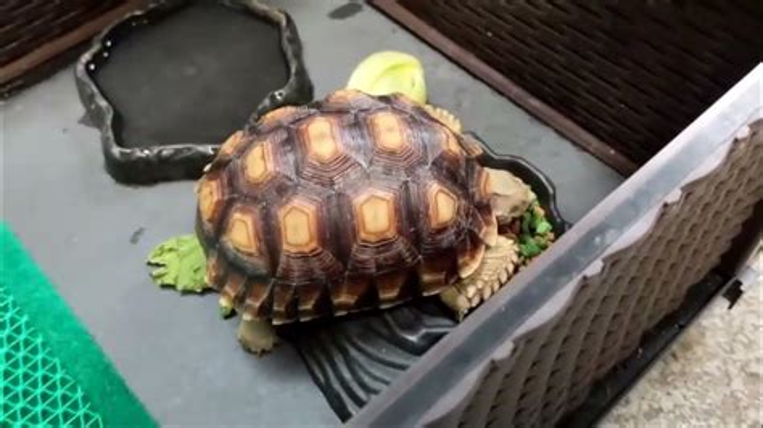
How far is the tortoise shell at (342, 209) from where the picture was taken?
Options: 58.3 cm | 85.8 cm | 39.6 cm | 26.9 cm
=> 85.8 cm
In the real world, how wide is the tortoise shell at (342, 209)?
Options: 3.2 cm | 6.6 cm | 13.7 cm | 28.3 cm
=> 13.7 cm
